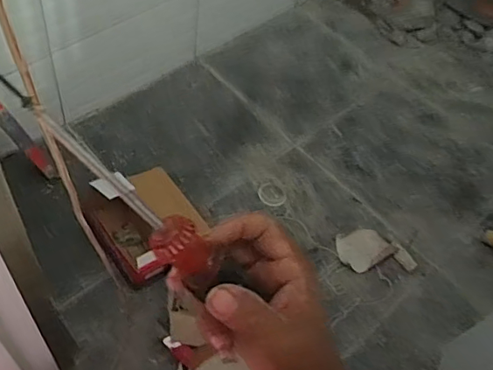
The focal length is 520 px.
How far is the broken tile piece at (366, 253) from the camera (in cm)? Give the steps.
Edges: (336, 249), (396, 249)
True size: about 12.6 cm
Apparent size = 396 - 336 = 60 px
Depth = focal length * true size / apparent size = 520 * 12.6 / 60 = 109.2 cm
